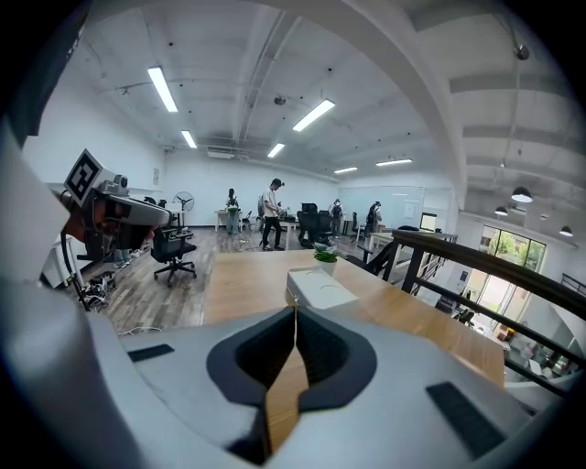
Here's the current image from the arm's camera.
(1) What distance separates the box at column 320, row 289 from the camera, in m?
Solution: About 0.427 m.
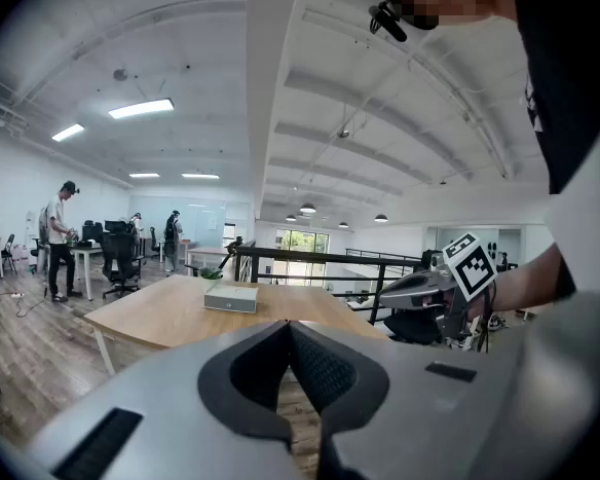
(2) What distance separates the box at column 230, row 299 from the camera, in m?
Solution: About 0.643 m.
